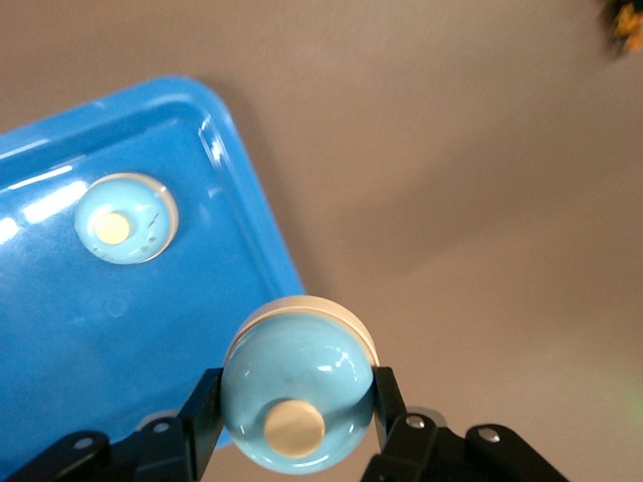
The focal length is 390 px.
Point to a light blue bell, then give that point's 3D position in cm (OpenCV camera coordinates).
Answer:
(299, 385), at (-0.8, 4.7, 12.7)

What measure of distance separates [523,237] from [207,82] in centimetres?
28.7

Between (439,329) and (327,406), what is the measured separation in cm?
24.4

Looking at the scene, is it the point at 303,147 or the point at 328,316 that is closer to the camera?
the point at 328,316

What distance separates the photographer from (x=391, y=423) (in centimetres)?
11.8

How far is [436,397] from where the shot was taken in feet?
1.20

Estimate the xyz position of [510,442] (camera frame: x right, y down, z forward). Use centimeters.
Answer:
(4.9, 5.2, 10.1)

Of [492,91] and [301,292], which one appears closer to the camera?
[301,292]

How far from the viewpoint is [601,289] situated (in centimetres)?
36.7

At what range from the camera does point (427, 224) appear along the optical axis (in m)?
0.32

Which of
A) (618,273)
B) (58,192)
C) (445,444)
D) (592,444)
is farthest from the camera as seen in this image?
(592,444)

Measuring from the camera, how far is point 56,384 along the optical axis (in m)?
0.30

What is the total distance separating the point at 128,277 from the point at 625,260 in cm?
43.8

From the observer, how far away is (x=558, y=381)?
1.262 feet

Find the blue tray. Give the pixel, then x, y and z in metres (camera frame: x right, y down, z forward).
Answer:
[71,352], at (-0.192, 0.084, 0.293)

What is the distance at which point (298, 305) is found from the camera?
15.0 cm

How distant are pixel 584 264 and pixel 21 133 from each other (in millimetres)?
448

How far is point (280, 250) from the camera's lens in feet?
0.90

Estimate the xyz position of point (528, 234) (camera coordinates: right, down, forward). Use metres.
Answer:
(0.181, -0.007, 0.340)
